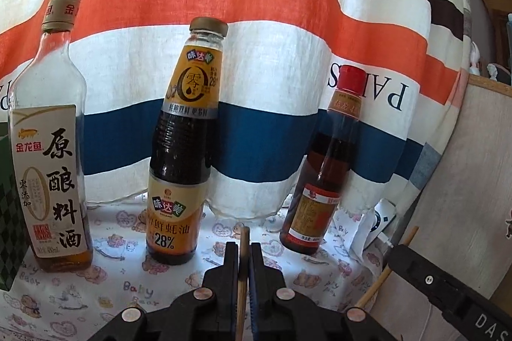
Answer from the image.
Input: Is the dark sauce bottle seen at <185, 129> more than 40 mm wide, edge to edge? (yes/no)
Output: Yes.
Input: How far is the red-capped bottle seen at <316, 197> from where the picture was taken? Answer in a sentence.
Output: Along the camera's viewing axis, the red-capped bottle seen at <316, 197> is 276 mm out.
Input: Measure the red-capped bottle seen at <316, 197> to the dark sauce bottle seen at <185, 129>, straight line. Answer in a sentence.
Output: The distance separating the red-capped bottle seen at <316, 197> and the dark sauce bottle seen at <185, 129> is roughly 179 mm.
